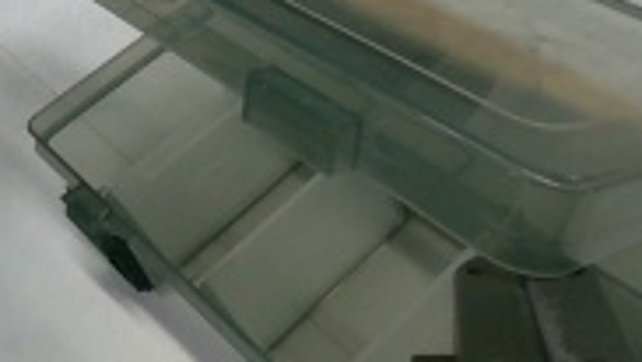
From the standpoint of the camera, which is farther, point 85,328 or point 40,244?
point 40,244

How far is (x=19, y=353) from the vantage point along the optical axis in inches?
10.09

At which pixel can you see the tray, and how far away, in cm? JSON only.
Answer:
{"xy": [264, 261], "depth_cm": 20.3}

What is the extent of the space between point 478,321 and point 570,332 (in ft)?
0.035

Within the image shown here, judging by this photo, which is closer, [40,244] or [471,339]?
[471,339]

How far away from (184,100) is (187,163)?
50 mm

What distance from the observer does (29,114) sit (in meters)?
0.336

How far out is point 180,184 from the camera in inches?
9.44

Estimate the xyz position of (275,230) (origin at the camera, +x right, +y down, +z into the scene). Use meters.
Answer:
(-0.011, 0.013, 0.200)

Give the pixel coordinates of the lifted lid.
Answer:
(443,50)

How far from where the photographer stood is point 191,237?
25.1 centimetres

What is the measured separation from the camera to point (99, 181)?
0.749 feet

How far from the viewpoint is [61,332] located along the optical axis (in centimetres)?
25.6

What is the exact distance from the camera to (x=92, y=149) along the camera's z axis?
247mm

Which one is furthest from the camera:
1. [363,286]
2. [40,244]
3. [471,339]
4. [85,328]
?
[40,244]

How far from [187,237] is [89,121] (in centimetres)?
4.8

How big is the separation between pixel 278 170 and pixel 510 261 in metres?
0.170

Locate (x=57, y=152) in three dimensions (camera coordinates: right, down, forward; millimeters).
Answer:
(-76, -7, 245)

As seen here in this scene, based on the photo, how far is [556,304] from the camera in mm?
87
